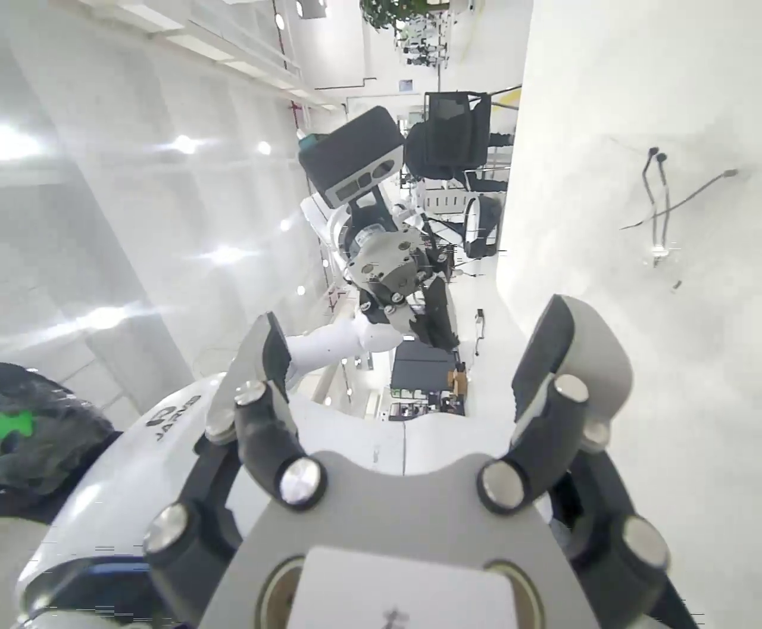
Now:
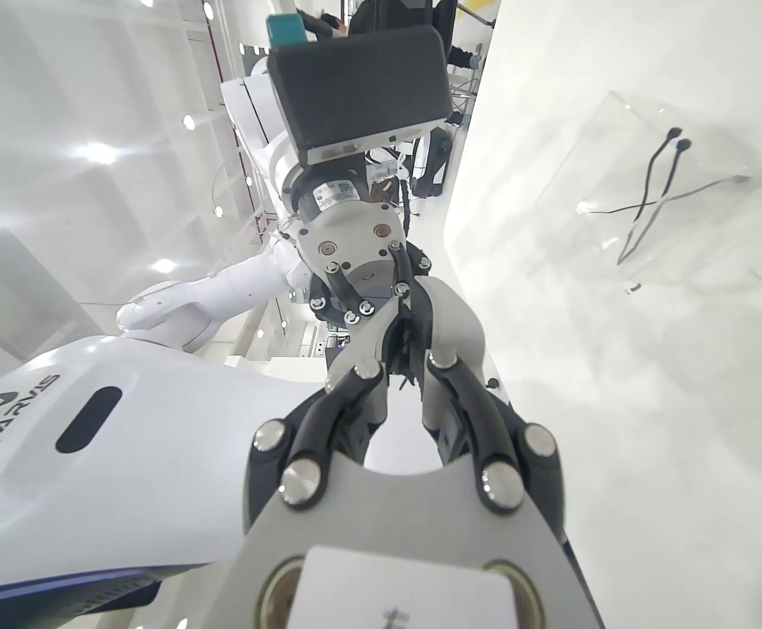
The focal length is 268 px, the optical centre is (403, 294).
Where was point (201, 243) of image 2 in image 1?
[285, 319]
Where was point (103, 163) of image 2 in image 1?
[225, 263]
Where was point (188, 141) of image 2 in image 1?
[283, 240]
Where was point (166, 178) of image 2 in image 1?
[266, 269]
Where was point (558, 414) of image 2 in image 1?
[637, 433]
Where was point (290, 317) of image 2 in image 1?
[355, 385]
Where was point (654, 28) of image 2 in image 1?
[637, 89]
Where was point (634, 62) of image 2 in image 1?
[628, 114]
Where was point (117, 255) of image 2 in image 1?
[225, 332]
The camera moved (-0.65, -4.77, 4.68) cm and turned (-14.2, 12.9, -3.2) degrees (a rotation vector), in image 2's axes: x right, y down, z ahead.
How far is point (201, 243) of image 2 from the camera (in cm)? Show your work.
In image 1: (285, 319)
Lens distortion: small
With the camera's turn undone = (285, 319) rotated by (14.2, -12.9, 3.2) degrees = (202, 241)
Shift in y = 241 - 243 = -2 px, too small to triangulate
Estimated depth ~ 569.4 cm
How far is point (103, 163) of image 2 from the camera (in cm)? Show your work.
In image 1: (225, 263)
Lens distortion: small
With the camera's turn undone = (225, 263) rotated by (14.2, -12.9, 3.2) degrees = (105, 161)
Shift in x = 105 - 103 = 2 px, too small to triangulate
Estimated depth ~ 396.9 cm
